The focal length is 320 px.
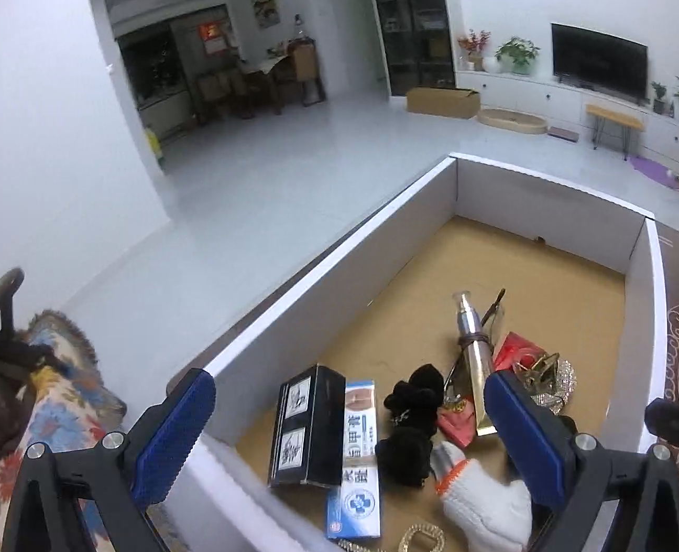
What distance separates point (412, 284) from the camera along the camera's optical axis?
0.40 meters

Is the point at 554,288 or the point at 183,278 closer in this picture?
the point at 554,288

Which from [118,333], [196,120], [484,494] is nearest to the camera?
[484,494]

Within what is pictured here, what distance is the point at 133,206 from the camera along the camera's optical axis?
1.89 metres

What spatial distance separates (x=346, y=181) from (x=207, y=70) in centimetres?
364.9

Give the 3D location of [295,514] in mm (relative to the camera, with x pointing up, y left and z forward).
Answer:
(-204, 39, 220)

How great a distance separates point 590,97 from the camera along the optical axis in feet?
5.62

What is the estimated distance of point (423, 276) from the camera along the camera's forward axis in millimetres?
406

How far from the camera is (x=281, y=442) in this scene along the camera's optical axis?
22.8cm

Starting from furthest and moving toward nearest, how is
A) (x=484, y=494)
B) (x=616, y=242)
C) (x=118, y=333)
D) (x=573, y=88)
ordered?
(x=573, y=88)
(x=118, y=333)
(x=616, y=242)
(x=484, y=494)

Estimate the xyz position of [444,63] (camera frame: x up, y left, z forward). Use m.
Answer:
(2.141, -1.043, 2.609)

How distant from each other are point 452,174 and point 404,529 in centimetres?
44.3

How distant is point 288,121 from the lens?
10.731 ft

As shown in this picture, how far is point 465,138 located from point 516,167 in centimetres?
213.3

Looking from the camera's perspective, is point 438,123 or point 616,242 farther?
point 438,123

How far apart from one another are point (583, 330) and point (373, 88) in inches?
165.09

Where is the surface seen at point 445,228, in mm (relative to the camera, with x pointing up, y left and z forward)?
(73, -160, 469)

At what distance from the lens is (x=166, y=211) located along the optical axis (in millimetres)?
2343

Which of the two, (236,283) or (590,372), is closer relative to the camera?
(590,372)

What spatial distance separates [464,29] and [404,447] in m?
3.42

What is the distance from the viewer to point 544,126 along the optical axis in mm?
2081

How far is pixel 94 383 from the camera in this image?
59.2 cm

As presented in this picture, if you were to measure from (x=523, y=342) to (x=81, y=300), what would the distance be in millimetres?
2480
